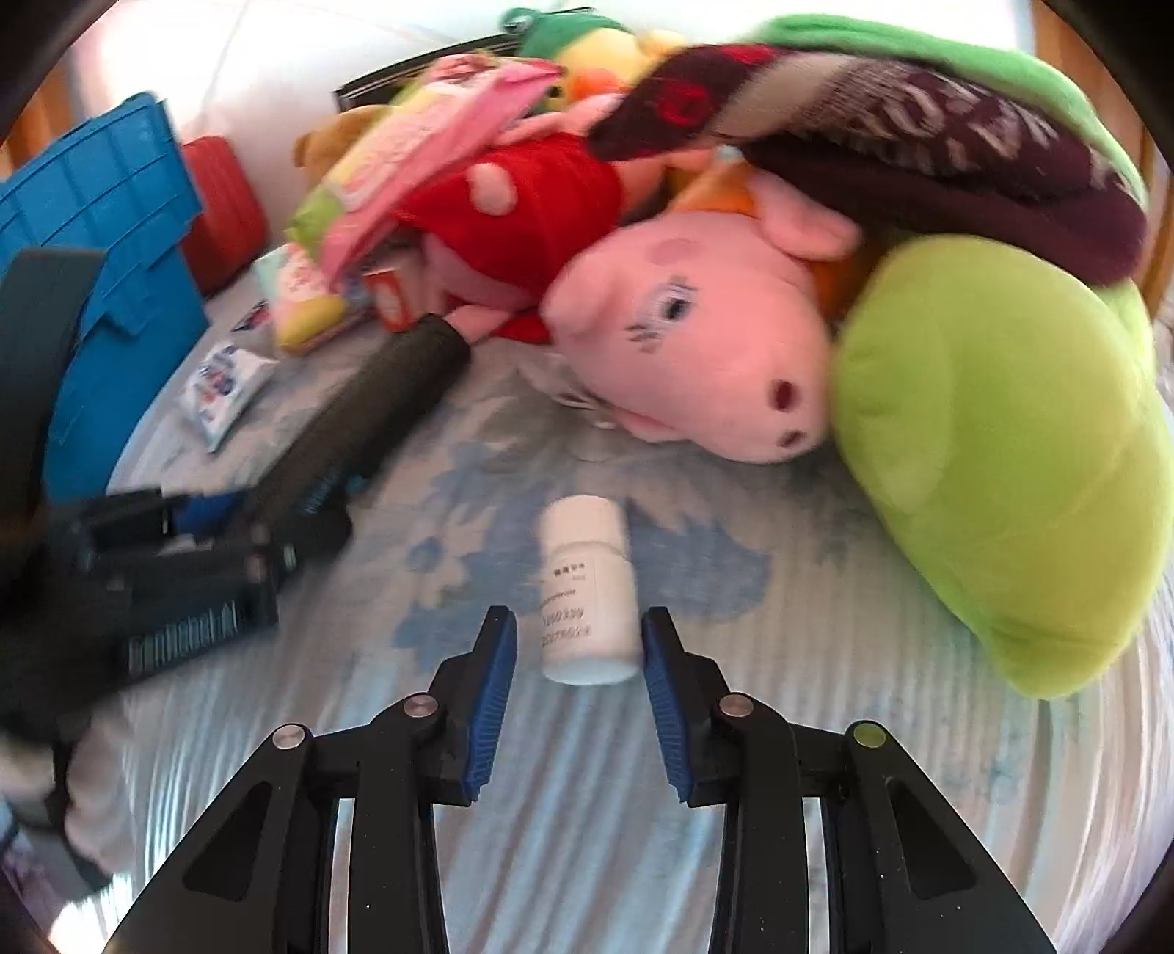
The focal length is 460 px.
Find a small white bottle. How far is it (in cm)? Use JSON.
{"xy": [588, 588], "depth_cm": 11.5}
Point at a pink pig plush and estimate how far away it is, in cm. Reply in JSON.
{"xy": [705, 353], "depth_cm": 11.1}
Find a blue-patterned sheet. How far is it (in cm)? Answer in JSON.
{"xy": [587, 820], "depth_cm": 10.2}
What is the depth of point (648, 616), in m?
0.11
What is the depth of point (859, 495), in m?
0.14
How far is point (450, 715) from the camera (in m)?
0.08
